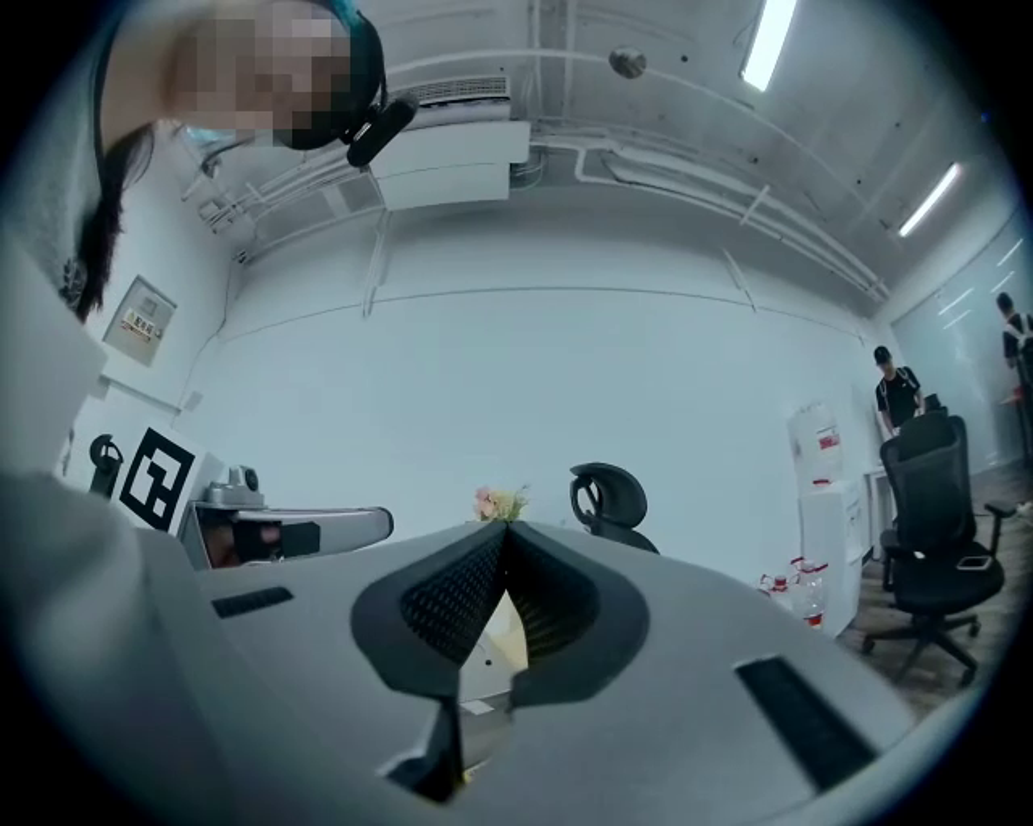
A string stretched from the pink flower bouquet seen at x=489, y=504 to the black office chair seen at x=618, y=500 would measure 31.8 centimeters.
